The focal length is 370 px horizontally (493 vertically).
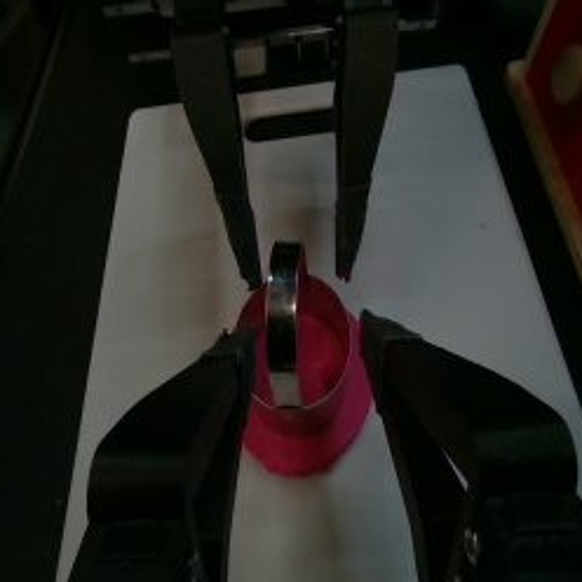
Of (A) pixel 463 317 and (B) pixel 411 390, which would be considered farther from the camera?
(A) pixel 463 317

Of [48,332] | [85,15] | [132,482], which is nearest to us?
[132,482]

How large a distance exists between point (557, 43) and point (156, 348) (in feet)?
0.919

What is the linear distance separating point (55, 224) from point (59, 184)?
0.031m

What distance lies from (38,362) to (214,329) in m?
0.110

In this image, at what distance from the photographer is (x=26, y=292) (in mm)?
240

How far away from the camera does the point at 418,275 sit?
21.7 cm

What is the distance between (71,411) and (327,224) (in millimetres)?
175

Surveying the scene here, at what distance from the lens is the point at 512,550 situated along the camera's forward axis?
0.064 meters

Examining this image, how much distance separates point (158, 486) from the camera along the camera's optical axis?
2.74 inches

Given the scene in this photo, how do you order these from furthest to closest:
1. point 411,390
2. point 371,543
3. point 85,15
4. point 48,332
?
point 85,15, point 48,332, point 371,543, point 411,390

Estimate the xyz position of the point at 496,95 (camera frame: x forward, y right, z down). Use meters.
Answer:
(0.278, 0.155, -0.111)

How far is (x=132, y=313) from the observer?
22.4cm

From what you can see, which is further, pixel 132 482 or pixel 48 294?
pixel 48 294

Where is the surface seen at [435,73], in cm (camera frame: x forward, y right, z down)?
(29.2, 11.5, -12.9)

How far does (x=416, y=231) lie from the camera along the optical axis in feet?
0.758

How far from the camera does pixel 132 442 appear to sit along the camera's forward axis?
2.90 inches

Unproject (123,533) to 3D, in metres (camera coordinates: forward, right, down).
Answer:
(0.069, -0.032, 0.035)

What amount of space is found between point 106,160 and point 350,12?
22.3 centimetres

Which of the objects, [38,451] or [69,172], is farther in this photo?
[69,172]

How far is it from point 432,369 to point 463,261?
14.4cm

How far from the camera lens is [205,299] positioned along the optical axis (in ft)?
0.734

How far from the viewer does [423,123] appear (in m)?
0.271
